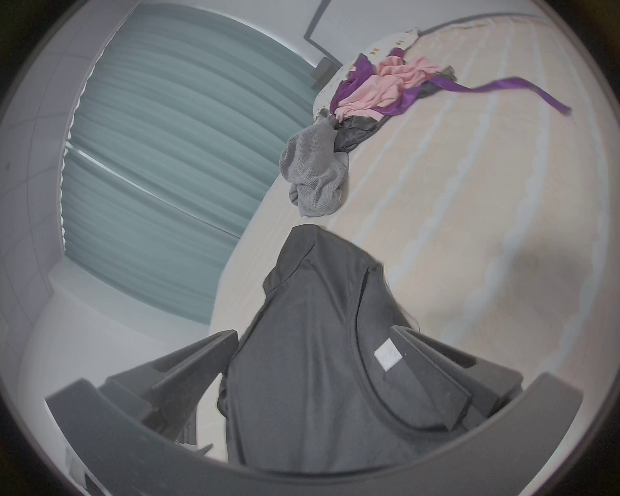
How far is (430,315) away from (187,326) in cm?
287.0

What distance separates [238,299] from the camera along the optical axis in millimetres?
584

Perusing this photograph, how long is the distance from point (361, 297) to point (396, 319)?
48mm

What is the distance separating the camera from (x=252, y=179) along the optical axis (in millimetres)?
1380

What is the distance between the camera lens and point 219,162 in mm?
1224

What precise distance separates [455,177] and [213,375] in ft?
0.826

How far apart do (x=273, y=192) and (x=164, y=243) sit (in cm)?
144.7

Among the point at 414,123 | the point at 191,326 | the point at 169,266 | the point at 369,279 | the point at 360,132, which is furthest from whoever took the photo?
the point at 191,326

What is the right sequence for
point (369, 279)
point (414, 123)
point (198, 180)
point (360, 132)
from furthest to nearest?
1. point (198, 180)
2. point (360, 132)
3. point (414, 123)
4. point (369, 279)

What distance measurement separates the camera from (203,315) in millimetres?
2098

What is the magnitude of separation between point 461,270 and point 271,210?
720mm

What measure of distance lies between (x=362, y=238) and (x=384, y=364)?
0.149m

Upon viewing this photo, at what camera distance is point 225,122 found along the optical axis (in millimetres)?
1068

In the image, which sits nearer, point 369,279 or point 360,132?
point 369,279

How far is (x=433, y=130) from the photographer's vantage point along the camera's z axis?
0.173 m

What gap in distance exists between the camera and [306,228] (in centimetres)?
31.7

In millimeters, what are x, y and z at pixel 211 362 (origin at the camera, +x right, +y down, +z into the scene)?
(-45, 53, 61)

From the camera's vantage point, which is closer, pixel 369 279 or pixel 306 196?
pixel 369 279

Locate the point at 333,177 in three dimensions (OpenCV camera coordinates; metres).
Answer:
(0.043, -0.129, 0.288)

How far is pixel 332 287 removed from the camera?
209mm

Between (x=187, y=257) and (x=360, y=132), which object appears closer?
(x=360, y=132)

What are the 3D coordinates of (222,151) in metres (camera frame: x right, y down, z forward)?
(-0.735, -0.813, 1.186)

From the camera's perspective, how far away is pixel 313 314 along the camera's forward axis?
0.224m
